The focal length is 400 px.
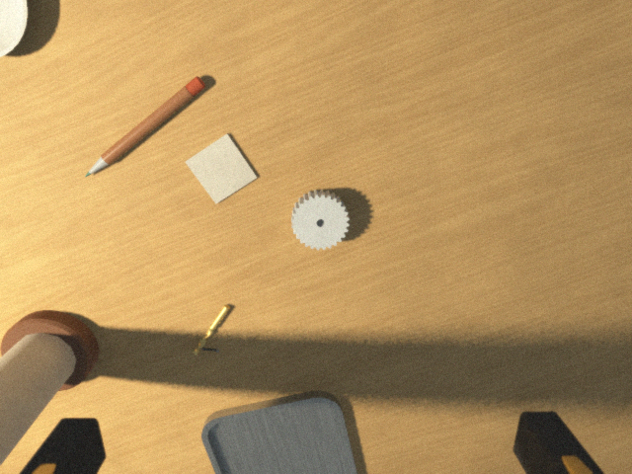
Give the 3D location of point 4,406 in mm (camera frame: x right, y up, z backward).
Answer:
(-249, -136, -319)

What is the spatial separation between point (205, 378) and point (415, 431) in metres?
0.265

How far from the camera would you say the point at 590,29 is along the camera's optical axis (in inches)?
13.84

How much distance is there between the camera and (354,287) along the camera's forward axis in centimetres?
42.6

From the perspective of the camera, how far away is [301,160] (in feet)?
1.238

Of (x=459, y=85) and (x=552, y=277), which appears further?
(x=552, y=277)

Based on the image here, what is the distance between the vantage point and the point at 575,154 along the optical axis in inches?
15.31

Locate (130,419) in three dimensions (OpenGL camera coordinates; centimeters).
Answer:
(-21.8, -21.4, -46.9)

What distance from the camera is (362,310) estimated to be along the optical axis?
0.436 metres

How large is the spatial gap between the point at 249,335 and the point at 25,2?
1.152 ft

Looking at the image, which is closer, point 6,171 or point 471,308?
point 6,171

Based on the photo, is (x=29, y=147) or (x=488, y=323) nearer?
(x=29, y=147)

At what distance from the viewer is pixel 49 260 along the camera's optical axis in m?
0.398

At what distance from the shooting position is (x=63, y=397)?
0.454m

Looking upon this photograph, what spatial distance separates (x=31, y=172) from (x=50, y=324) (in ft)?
0.495

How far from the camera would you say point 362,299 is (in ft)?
1.415

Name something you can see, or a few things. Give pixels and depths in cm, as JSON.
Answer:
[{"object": "gear", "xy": [315, 211], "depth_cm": 37.2}, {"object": "tile", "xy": [221, 169], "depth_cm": 37.3}, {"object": "marker", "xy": [149, 123], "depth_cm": 34.9}]

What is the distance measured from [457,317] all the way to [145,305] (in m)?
0.339
